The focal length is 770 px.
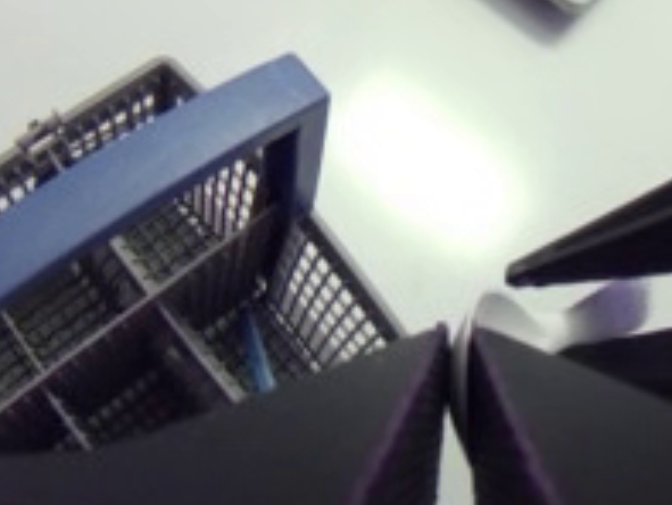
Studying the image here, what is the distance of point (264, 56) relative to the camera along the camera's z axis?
1.410 feet

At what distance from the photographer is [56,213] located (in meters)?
0.16

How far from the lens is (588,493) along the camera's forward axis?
0.157ft

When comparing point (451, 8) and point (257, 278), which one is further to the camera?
point (451, 8)

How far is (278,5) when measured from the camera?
0.44 metres

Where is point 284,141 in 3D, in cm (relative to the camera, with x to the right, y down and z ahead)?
(-1.5, -3.1, 21.6)

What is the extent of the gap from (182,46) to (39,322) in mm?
178

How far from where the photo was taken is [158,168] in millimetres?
168

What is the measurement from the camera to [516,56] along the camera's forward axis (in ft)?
1.51

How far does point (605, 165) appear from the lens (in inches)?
17.60

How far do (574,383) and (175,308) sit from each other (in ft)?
0.70

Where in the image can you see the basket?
(46, 329)

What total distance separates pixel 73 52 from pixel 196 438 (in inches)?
15.52

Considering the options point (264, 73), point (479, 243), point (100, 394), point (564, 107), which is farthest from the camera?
point (564, 107)

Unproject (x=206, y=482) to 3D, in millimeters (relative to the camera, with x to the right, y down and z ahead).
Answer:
(-9, 16, 51)

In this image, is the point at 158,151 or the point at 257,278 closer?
the point at 158,151

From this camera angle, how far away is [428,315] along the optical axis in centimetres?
39.8

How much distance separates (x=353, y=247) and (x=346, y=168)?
0.147 feet
